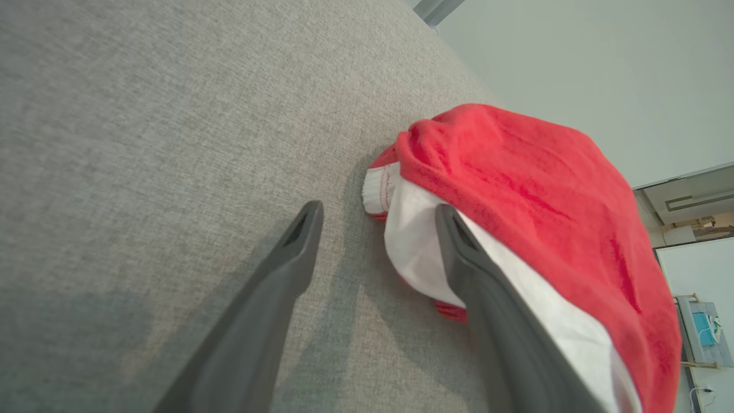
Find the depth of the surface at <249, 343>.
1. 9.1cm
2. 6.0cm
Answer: 2
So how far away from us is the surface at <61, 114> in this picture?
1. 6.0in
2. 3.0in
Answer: 2
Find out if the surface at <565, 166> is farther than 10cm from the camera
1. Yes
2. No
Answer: 1
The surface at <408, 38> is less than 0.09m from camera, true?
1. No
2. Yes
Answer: 1
